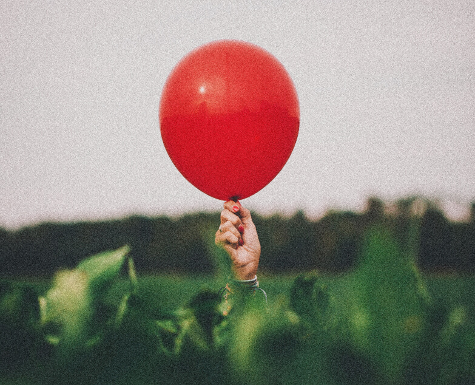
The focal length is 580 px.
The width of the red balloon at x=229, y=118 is 24.6 cm.
